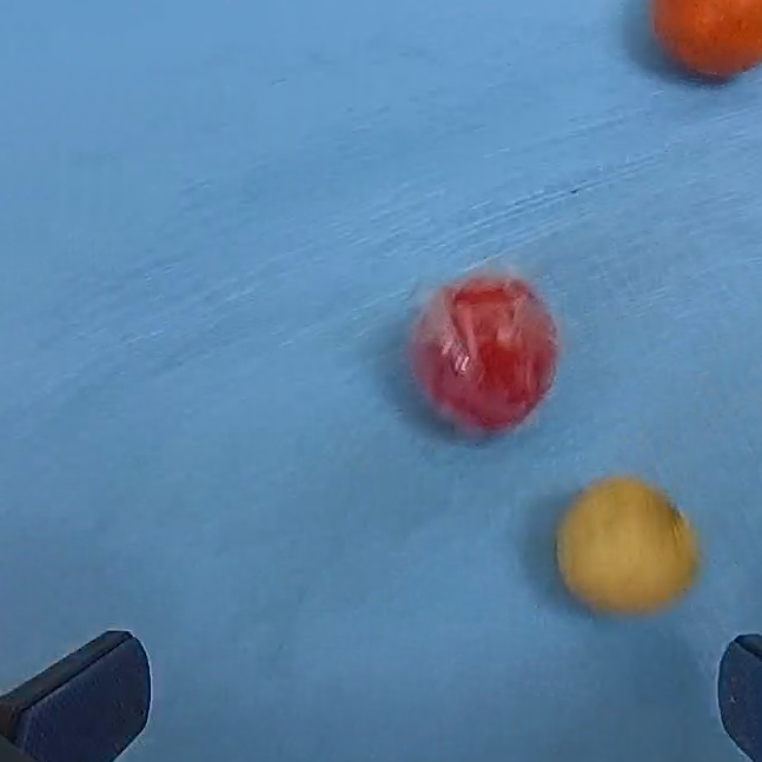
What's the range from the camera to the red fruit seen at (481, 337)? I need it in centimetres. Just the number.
16.0

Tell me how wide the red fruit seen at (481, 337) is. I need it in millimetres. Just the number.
28

